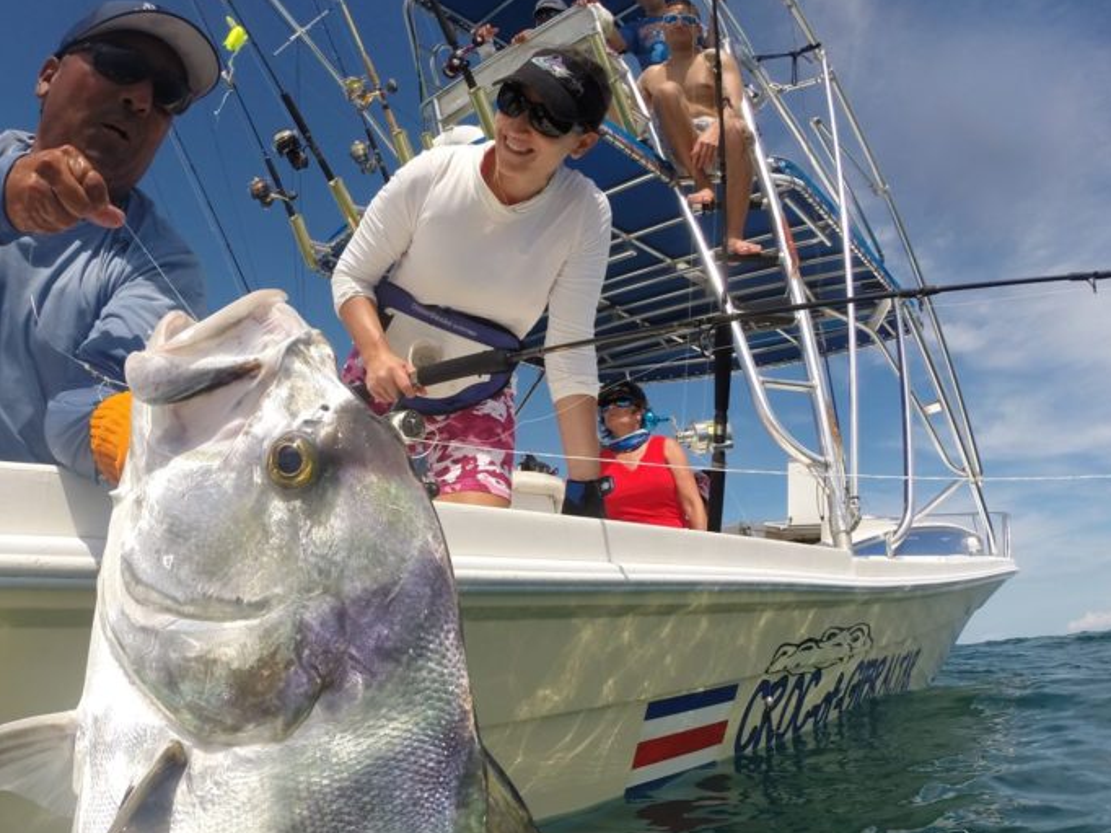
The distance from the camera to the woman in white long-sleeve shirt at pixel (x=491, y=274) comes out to 6 feet.
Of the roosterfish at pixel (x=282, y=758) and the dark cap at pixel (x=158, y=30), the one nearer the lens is the roosterfish.
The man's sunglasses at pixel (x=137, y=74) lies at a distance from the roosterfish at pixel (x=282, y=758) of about 3 feet.
